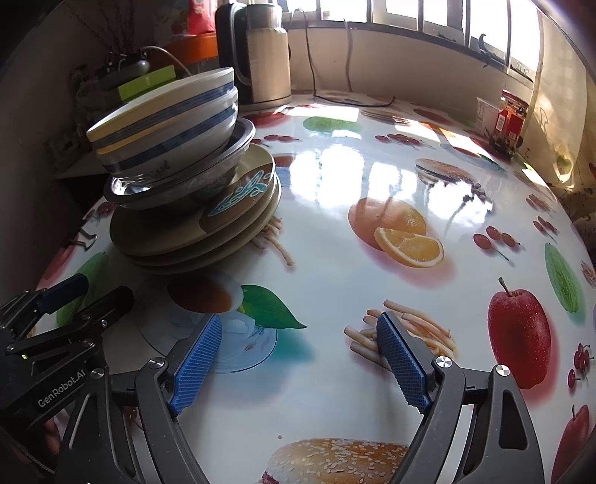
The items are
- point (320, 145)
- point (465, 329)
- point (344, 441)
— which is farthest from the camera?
point (320, 145)

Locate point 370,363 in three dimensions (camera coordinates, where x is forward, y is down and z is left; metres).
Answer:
(0.104, 0.057, -0.037)

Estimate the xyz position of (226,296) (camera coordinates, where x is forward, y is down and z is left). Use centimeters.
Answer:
(13.4, 2.7, 4.4)

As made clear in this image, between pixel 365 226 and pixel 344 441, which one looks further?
pixel 365 226

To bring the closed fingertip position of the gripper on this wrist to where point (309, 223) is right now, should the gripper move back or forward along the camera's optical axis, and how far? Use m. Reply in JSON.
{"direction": "forward", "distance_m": 0.039}

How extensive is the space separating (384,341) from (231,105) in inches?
6.26

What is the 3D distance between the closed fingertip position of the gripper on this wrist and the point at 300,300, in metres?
0.009

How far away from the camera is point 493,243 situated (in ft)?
0.484

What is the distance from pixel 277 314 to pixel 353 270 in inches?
2.14

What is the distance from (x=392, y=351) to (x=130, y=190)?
18.2cm

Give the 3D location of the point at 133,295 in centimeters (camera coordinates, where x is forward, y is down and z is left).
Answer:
(13.5, 3.1, 12.1)

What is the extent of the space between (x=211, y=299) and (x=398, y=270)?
12.0 cm

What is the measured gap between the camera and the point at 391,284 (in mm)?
133

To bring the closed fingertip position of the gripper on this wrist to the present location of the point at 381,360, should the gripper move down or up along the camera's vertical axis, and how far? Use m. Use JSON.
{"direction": "down", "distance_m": 0.020}

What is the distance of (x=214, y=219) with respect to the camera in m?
0.131

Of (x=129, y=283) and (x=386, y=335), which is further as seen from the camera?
(x=129, y=283)

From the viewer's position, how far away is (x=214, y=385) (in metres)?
0.099

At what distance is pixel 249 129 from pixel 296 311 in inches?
4.97

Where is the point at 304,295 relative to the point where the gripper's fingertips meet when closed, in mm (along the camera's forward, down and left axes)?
(3, -12, -3)

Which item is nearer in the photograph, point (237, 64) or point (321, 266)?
point (321, 266)

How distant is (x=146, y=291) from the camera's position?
5.41 inches

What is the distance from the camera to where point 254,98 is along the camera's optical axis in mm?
358

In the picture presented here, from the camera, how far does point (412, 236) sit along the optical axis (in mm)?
156

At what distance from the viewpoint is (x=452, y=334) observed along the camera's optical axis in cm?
10.7

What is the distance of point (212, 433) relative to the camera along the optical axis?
0.269ft

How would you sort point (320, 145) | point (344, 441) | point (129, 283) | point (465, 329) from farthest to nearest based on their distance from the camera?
point (320, 145) > point (129, 283) > point (465, 329) > point (344, 441)
